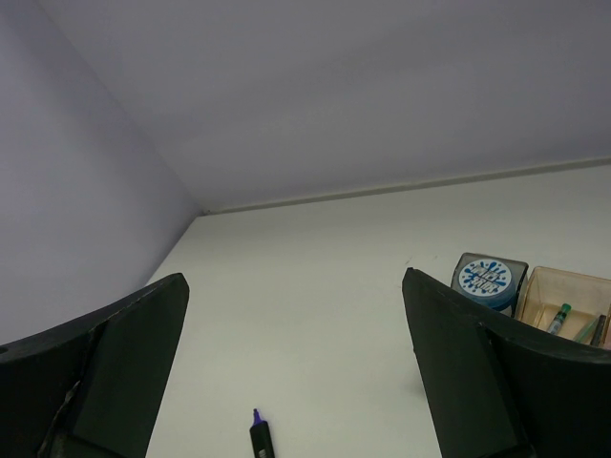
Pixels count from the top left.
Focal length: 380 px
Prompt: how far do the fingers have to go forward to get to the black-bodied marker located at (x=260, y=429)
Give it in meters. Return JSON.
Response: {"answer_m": 0.035}

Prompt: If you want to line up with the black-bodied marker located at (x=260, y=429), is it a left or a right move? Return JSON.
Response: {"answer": "left"}

